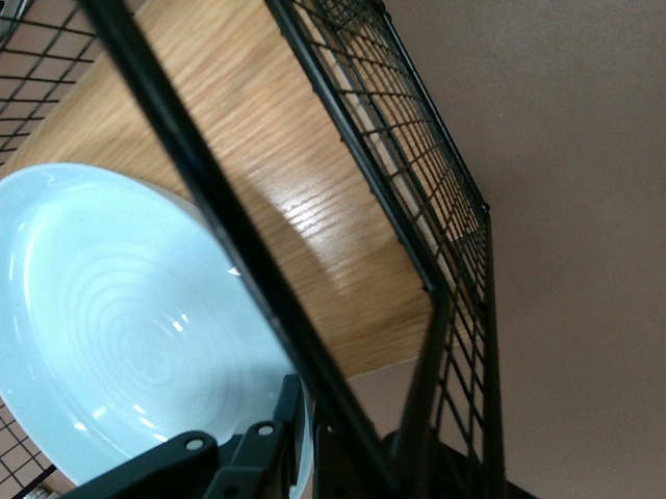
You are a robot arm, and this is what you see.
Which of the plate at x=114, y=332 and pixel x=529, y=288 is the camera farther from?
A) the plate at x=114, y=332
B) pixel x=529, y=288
B) pixel x=529, y=288

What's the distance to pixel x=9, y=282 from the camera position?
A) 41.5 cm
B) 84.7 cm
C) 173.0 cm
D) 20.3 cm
D) 20.3 cm

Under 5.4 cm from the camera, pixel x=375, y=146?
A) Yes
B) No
B) No

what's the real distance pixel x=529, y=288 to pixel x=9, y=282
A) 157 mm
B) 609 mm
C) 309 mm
C) 309 mm

